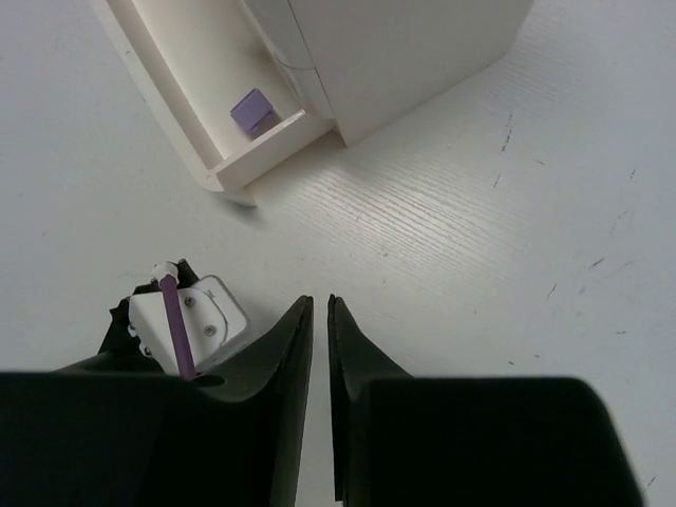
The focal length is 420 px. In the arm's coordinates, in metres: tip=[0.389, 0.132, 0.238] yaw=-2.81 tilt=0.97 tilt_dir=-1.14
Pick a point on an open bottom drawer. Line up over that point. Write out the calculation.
Open bottom drawer: pixel (264, 148)
Going straight down, the gripper lands at: (366, 298)
Gap right in the picture ≈ -0.076 m
Gap up in the picture ≈ 0.117 m
Picture right, in the arm's axes = (cos(yaw), sin(yaw)) = (cos(-2.81), sin(-2.81)) = (-0.946, -0.326)
Picture up, in the arm's axes = (-sin(yaw), cos(yaw)) = (0.326, -0.946)
Move = gap right * picture right + gap up * picture up = -0.076 * (-0.946, -0.326) + 0.117 * (0.326, -0.946) = (0.110, -0.086) m
New position = tip + move = (0.389, 0.132) + (0.110, -0.086) = (0.499, 0.046) m
Length of the move = sqrt(0.110^2 + (-0.086)^2) = 0.140 m
Lined up before moving (within 0.02 m)? 0.140 >= 0.02, so no
